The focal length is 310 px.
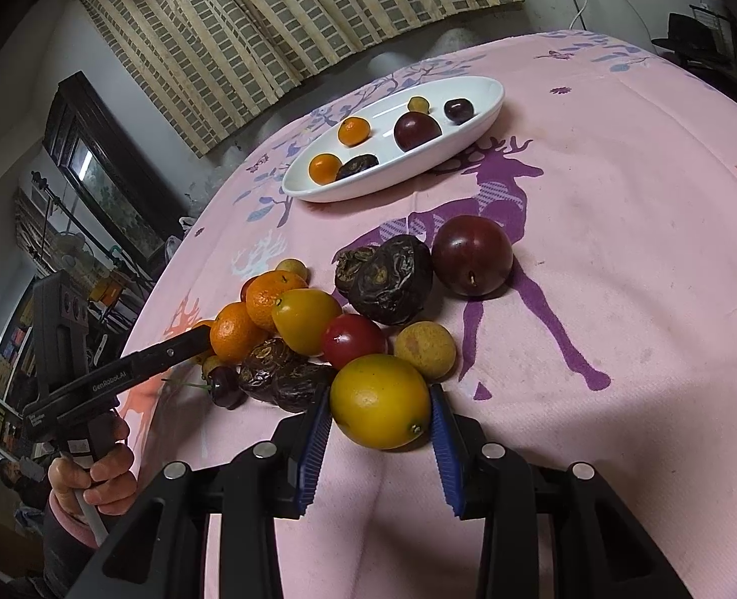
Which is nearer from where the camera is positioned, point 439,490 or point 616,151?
point 439,490

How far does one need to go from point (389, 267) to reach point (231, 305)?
12.4 cm

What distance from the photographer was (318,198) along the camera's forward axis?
25.3 cm

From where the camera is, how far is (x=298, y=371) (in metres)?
0.151

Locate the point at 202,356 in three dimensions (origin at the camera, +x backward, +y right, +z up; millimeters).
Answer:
(-216, -131, -43)

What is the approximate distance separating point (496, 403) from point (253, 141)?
140.9 centimetres

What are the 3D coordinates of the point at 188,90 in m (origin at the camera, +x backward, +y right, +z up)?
(-0.867, -0.721, 0.838)

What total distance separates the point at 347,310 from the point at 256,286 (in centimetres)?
6.3

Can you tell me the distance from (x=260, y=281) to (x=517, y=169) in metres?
0.195

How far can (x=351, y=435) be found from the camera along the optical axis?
0.362 ft

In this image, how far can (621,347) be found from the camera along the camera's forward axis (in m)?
0.093

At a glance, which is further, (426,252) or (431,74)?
(431,74)

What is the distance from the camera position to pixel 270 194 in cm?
42.7

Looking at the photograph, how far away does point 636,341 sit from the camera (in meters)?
0.090

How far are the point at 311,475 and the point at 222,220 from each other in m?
0.496

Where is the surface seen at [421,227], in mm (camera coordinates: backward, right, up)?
(-197, 35, 47)

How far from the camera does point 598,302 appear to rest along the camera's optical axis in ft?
0.358

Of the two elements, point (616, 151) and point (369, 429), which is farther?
point (616, 151)

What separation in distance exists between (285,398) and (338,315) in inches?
2.06

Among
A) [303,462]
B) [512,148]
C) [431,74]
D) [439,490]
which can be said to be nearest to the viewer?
[303,462]

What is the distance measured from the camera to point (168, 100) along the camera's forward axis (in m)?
0.934

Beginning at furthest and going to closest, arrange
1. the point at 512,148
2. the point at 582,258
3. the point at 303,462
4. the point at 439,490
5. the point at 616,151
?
the point at 512,148, the point at 616,151, the point at 582,258, the point at 439,490, the point at 303,462

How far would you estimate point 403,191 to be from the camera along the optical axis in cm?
23.9
